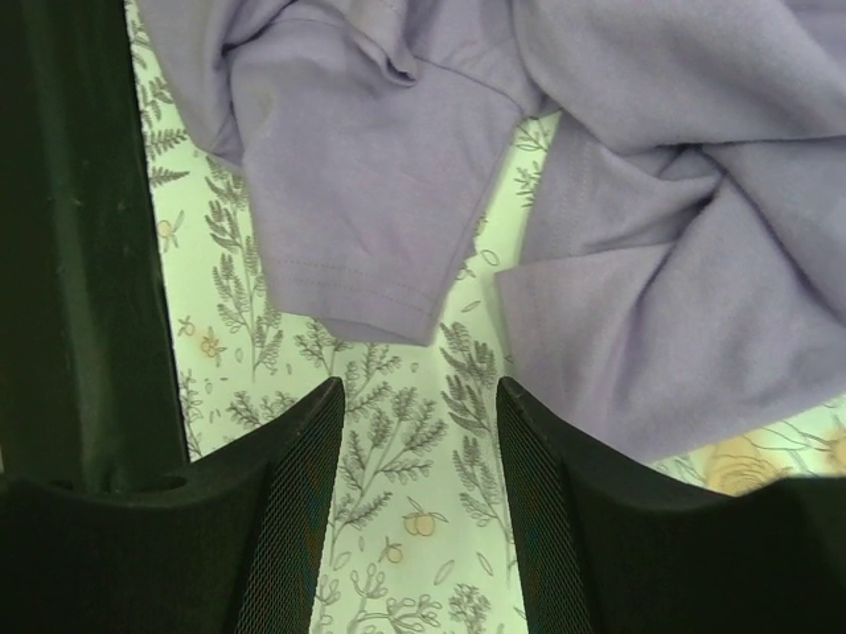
Bucketing x into two bins where bin 0 is the right half, which does the part of the t-shirt @ <661, 304> fall in, column 0 or column 1?
1) column 0
2) column 1
1

Should the operator aim the camera further left or right to frame the t-shirt @ <661, 304> in the middle?
1) right
2) left
1

